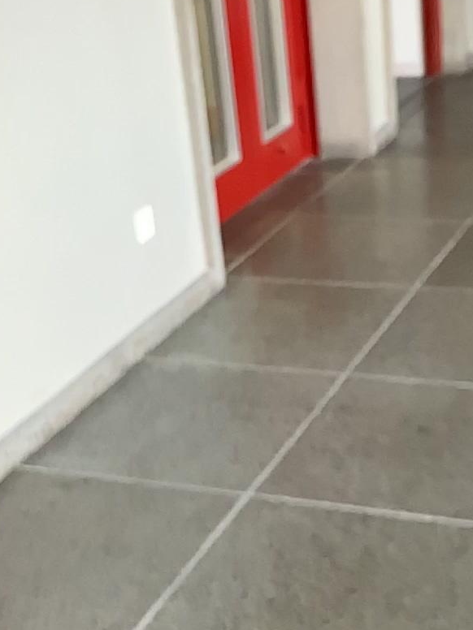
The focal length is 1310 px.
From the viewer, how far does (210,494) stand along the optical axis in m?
3.05

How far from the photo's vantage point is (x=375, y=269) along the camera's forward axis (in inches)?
170

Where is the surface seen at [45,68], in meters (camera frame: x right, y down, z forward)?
(-0.49, -0.63, 3.40)

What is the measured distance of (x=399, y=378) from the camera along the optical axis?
3.52 metres

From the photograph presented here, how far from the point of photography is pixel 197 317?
4.09m

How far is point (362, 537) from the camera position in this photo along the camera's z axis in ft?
9.17

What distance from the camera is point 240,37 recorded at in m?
5.02

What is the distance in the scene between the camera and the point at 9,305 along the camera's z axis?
3285 millimetres

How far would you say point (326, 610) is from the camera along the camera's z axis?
8.39ft

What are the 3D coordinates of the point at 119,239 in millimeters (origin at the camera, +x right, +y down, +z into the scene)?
(-336, -218, 3783)

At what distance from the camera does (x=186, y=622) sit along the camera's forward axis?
2568mm
